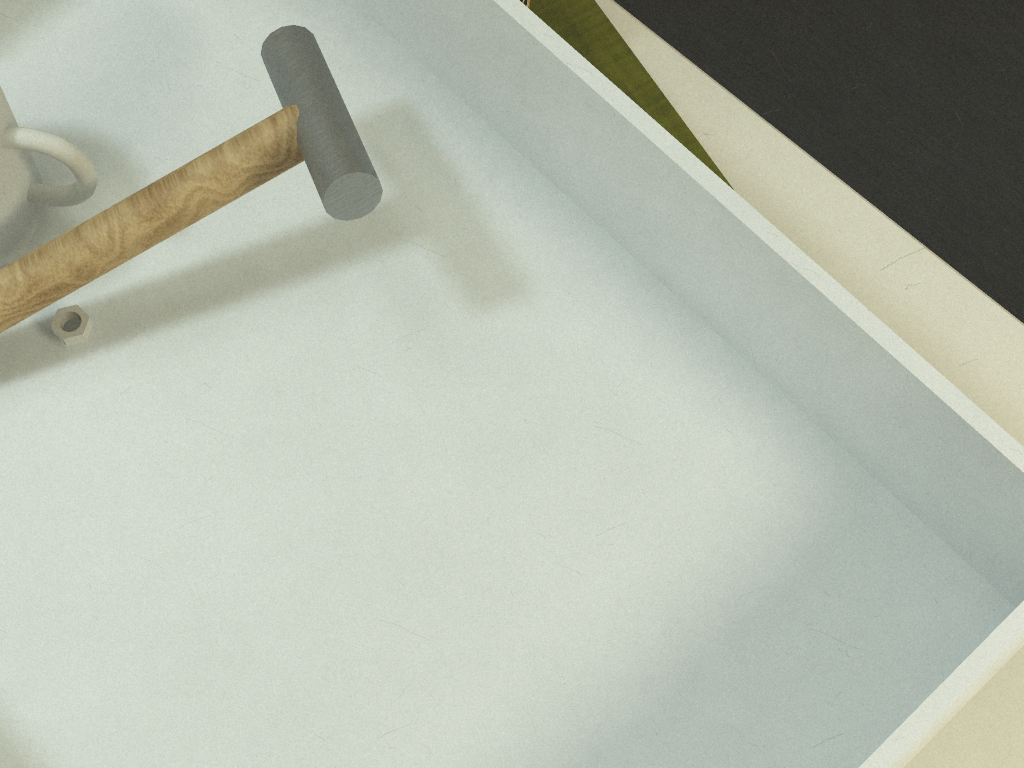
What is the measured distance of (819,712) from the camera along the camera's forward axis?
2.998ft

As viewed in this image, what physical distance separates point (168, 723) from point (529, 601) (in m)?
0.167

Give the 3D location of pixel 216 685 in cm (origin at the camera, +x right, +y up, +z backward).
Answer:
(-13.0, -13.3, -92.0)

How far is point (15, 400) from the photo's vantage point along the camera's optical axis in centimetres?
97.3

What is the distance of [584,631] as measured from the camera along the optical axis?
3.046ft

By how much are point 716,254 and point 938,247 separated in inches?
43.47

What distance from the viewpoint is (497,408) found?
38.18 inches

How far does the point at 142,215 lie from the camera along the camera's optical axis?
934 mm

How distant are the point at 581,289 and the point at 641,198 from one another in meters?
0.069

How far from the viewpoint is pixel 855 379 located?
0.896 m

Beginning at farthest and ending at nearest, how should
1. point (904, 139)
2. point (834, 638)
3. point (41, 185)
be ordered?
point (904, 139), point (41, 185), point (834, 638)

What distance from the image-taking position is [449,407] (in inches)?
38.19

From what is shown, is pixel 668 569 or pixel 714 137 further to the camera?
pixel 714 137

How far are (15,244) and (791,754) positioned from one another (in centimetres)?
43.2

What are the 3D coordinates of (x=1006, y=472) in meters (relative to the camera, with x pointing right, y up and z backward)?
(0.200, -0.036, -0.844)

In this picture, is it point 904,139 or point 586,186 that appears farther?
point 904,139

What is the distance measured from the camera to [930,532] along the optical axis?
0.945 metres

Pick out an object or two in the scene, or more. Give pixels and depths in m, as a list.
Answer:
- hammer [213,182]: 0.932 m
